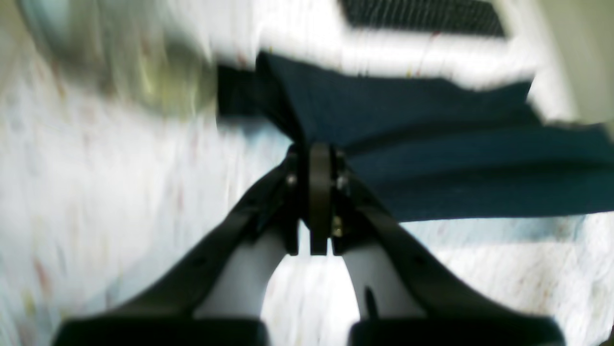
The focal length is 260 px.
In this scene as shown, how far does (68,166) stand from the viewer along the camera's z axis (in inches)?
9.61

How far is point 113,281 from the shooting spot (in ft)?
0.77

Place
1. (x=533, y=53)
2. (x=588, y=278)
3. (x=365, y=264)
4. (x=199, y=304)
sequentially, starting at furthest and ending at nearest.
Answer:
1. (x=533, y=53)
2. (x=588, y=278)
3. (x=365, y=264)
4. (x=199, y=304)

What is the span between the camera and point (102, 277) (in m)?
0.23

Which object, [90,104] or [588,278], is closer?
[90,104]

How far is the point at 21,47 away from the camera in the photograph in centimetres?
25.2

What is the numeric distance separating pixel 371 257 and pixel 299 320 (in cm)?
25.3

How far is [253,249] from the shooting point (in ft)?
0.25

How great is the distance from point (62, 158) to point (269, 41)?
266 mm

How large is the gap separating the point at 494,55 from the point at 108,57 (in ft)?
1.99

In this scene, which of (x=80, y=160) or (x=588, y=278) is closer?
(x=80, y=160)

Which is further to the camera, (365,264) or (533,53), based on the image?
(533,53)

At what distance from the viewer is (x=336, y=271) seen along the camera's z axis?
0.31 meters

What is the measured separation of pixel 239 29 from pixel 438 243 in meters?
0.39

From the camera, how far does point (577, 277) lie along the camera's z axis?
422 millimetres

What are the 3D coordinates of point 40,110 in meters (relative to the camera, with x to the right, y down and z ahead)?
(-0.261, -0.062, 0.246)

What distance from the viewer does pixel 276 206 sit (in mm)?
88

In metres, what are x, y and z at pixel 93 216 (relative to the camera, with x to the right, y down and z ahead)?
(-0.205, 0.038, 0.242)

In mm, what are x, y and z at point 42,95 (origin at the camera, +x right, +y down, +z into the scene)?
(-264, -78, 250)

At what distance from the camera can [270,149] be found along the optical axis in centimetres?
31.8

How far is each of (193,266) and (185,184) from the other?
9.57 inches

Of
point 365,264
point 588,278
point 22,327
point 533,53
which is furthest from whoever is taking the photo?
point 533,53

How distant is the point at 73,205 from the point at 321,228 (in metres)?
0.27
